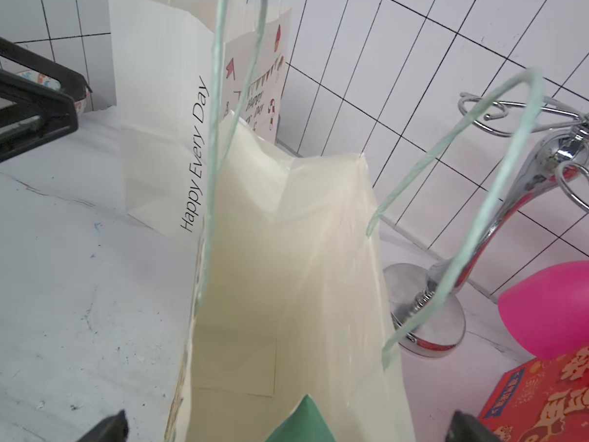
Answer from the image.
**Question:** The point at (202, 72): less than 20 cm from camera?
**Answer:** No.

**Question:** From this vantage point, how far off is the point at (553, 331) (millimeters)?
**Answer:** Around 327 mm.

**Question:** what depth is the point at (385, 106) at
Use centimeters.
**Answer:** Around 59.9 cm.

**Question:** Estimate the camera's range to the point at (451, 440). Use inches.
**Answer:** Around 3.7 in.

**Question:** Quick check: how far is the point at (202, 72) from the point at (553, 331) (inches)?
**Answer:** Around 16.6 in.

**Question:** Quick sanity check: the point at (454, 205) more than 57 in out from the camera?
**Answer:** No.

